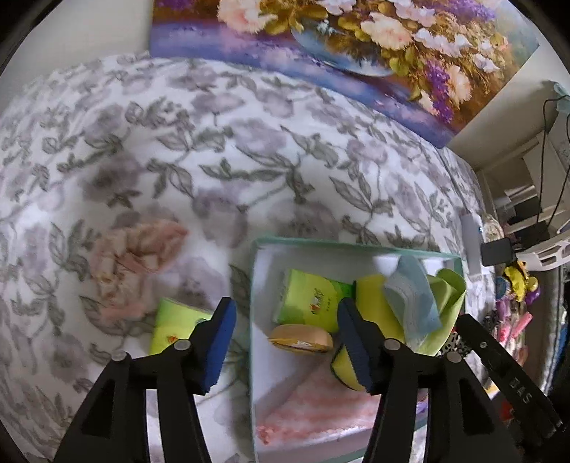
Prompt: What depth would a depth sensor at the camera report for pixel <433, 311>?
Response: Approx. 15.4 cm

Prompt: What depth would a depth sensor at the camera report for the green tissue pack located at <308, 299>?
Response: Approx. 17.0 cm

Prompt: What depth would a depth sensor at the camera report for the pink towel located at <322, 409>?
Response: Approx. 14.0 cm

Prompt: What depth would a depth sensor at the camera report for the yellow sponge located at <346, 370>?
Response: Approx. 12.7 cm

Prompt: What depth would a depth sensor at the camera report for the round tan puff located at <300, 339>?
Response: Approx. 13.8 cm

